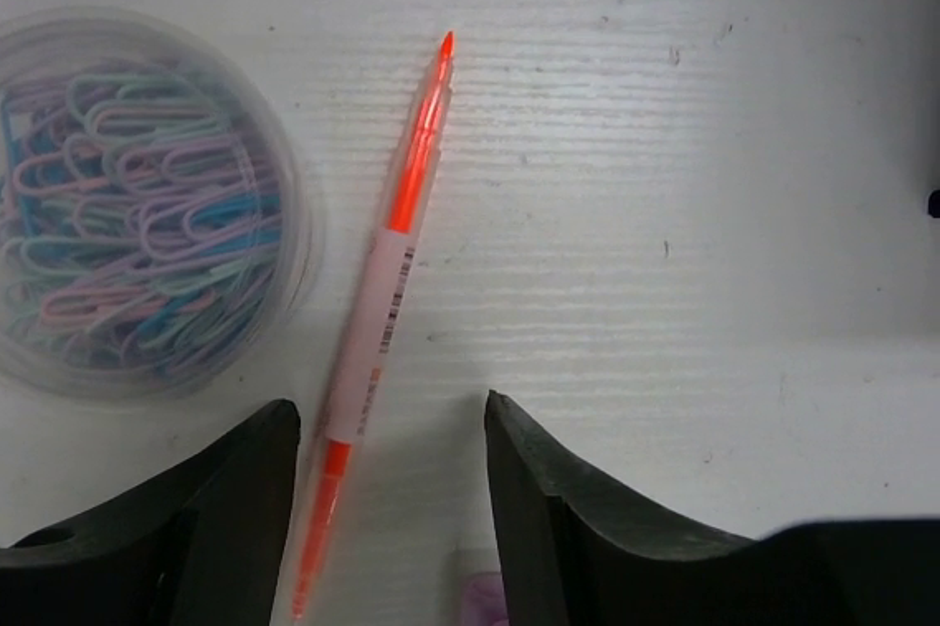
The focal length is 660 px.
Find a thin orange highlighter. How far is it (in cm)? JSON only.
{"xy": [369, 334], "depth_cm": 15.1}
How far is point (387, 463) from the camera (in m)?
0.156
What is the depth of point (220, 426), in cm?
15.2
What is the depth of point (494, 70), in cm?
14.8
